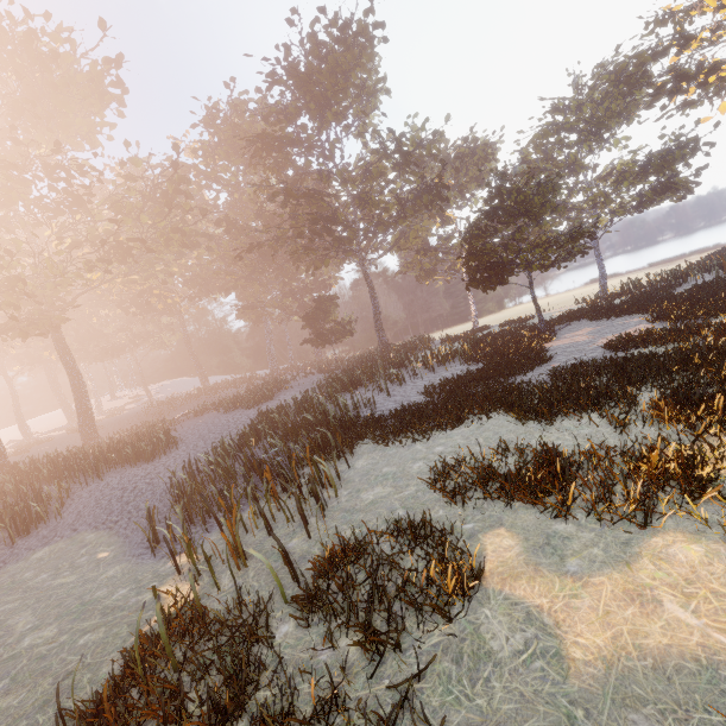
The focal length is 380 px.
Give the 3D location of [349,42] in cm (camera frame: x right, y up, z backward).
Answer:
(-97, 2335, -2797)

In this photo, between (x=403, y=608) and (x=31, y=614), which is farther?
(x=31, y=614)

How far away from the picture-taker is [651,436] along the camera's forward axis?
24.2 ft

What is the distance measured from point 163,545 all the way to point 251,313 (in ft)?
152

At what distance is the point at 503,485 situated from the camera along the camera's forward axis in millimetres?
6947

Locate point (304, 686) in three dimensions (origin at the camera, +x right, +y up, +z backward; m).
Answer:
(-0.67, -3.70, -4.30)

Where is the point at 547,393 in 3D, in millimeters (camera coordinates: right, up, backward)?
(5305, -900, -11055)

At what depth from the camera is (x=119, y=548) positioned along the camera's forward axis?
1155cm

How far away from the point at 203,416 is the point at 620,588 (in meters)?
35.8

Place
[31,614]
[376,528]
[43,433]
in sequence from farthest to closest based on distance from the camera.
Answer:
1. [43,433]
2. [31,614]
3. [376,528]

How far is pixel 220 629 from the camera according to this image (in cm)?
533

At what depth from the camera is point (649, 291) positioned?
2446 cm

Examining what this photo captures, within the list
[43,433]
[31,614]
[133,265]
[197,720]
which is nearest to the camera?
[197,720]

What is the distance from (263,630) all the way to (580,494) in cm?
511

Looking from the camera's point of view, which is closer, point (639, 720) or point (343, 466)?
point (639, 720)

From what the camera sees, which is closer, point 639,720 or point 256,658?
point 639,720

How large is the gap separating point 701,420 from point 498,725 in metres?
6.95

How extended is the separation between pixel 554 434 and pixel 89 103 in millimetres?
48892

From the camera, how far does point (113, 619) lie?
271 inches

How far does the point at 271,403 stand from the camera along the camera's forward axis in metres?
29.7

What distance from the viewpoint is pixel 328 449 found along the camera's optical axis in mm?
13741

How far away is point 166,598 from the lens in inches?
277

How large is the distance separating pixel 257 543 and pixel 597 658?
251 inches
